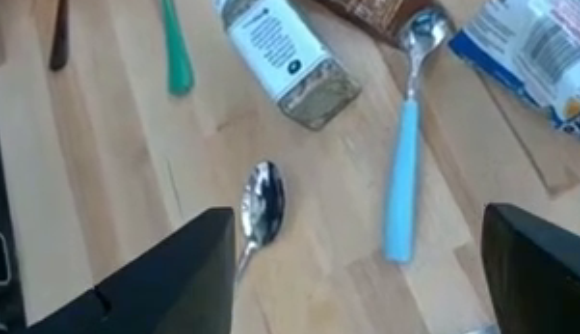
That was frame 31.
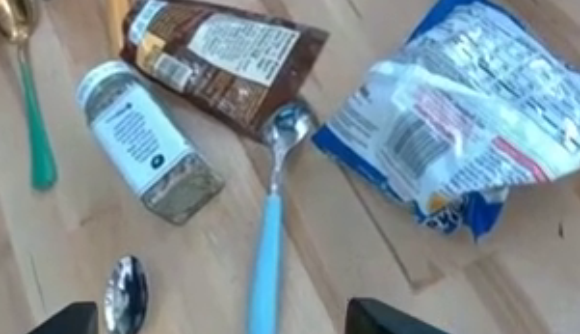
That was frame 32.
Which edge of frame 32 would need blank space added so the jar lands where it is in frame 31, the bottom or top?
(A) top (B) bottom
B
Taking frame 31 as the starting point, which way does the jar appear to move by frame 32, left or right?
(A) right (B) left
B
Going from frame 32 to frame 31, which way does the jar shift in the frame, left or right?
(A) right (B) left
A
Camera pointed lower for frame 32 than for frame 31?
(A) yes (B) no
B
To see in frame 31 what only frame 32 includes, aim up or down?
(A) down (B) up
B
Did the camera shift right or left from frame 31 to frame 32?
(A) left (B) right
B
